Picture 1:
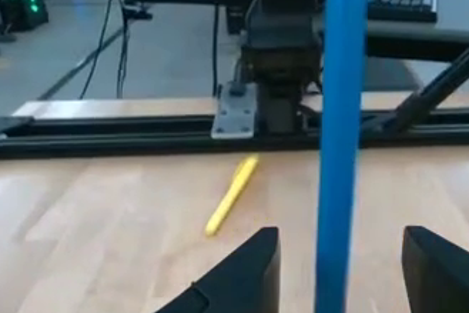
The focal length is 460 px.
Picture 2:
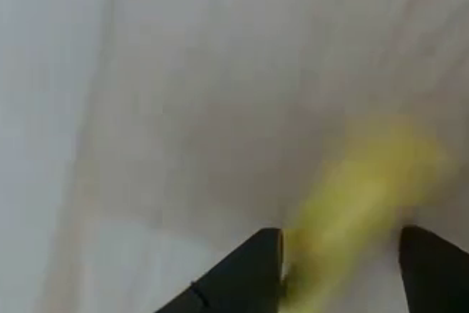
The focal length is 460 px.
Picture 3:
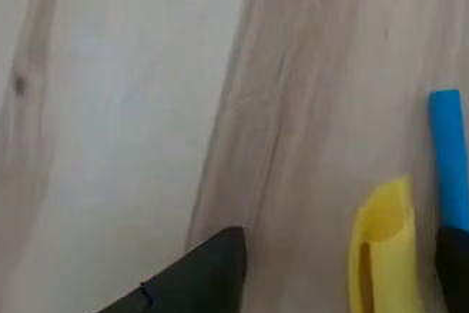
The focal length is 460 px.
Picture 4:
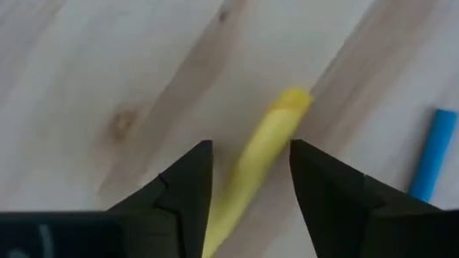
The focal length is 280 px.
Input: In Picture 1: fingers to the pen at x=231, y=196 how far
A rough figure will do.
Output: about 365 millimetres
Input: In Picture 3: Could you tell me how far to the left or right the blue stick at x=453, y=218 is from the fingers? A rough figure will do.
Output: right 27 millimetres
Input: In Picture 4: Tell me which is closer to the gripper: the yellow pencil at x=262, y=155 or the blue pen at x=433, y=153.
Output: the yellow pencil
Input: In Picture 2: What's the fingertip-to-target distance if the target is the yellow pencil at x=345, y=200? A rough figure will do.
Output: about 12 millimetres
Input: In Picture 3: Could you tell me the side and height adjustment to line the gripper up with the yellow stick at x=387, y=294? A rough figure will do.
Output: right 10 millimetres; down 10 millimetres
